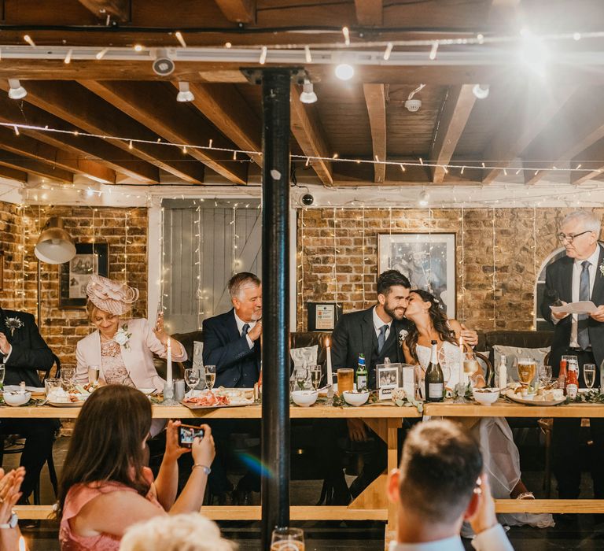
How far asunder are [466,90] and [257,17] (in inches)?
51.6

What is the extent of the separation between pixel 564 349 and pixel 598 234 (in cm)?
87

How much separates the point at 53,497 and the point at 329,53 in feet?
12.5

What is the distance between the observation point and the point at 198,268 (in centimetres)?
681

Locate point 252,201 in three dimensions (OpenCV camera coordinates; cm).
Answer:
(-54, -80, 683)

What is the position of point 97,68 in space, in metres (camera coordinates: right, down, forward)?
(-0.93, -0.94, 2.84)

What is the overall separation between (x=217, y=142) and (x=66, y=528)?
4.08 m

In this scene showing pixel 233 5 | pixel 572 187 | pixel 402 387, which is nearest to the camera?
pixel 233 5

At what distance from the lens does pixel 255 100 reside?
443cm

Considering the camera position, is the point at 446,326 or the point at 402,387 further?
the point at 446,326

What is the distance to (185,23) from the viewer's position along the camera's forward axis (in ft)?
9.21

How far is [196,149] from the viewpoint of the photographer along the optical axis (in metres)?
5.06

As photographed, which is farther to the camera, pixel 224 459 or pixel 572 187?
pixel 572 187

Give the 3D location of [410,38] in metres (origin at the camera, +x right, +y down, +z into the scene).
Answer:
(0.48, -1.04, 2.73)

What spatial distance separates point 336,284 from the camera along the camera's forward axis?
266 inches

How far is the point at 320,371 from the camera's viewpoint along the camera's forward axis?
371 cm

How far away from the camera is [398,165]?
6445mm

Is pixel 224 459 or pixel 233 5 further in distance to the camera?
pixel 224 459

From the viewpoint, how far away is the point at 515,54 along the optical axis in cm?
270

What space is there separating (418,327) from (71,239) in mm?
4177

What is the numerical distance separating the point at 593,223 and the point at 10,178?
550 centimetres

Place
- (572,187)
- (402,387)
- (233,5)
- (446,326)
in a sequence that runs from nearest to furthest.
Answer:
(233,5) → (402,387) → (446,326) → (572,187)

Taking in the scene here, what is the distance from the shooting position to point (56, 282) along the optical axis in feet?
22.5
